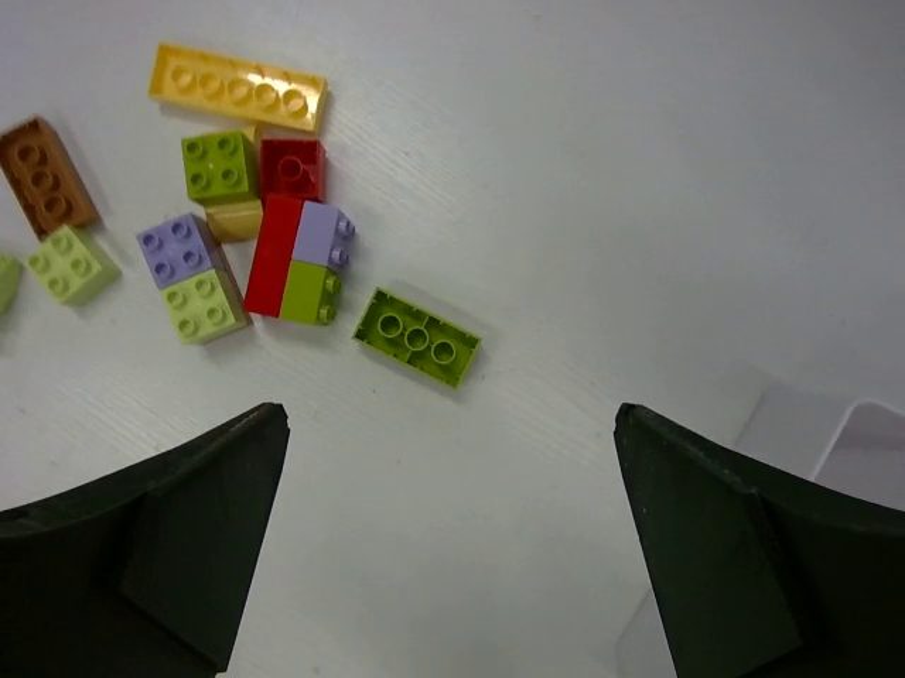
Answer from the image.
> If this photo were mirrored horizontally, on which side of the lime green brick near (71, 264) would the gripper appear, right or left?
left
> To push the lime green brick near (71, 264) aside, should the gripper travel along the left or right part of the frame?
left
